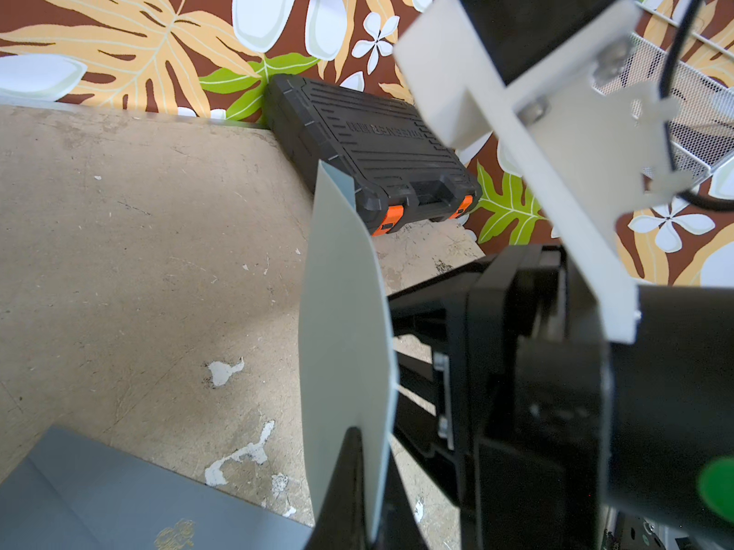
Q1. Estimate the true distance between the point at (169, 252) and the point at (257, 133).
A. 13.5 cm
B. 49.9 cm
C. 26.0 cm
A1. C

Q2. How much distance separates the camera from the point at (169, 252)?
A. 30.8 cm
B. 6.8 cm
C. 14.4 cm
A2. A

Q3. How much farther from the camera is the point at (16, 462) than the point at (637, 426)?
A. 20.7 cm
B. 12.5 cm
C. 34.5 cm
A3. B

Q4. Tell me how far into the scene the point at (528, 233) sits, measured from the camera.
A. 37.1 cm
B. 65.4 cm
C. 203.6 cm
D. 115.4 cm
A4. B

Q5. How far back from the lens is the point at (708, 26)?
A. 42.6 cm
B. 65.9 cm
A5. A

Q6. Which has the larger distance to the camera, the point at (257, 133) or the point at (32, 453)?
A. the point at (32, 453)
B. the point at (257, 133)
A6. B

